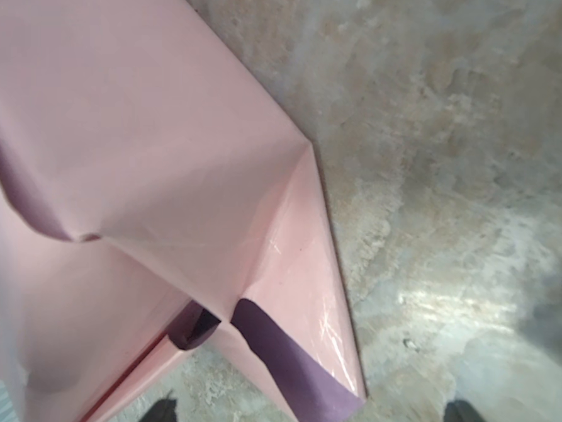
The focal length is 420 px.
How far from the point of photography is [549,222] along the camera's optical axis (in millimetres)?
93

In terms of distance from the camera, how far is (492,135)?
96 mm

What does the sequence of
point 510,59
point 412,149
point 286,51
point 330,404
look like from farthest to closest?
1. point 330,404
2. point 286,51
3. point 412,149
4. point 510,59

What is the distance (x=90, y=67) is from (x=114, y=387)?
100 millimetres

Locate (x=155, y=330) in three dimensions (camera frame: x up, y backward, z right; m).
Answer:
(-0.036, -0.147, -0.041)

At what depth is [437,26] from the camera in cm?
9.9

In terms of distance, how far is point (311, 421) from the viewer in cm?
17.4

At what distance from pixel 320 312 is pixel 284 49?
3.35 inches

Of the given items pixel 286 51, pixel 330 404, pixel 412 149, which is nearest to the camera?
pixel 412 149

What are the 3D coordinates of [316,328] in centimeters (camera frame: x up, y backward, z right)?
(-3.9, -15.6, 1.3)

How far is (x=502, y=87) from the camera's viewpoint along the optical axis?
0.301 feet

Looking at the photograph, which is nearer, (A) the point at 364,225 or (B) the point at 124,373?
(A) the point at 364,225

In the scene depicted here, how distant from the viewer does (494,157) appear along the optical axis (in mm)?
97

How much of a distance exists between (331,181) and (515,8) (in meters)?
0.07

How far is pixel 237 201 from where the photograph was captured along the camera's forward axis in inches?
5.04

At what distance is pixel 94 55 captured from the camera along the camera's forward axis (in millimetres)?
123

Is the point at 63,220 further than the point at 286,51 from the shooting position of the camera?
No

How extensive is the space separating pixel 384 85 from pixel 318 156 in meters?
0.03

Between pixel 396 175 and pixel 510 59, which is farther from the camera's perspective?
pixel 396 175

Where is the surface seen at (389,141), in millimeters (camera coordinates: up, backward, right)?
(19, -117, 31)

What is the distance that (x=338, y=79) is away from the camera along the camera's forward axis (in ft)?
0.41

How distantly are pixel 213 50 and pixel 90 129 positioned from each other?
0.05 metres

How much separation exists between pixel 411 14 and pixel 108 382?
0.465 ft
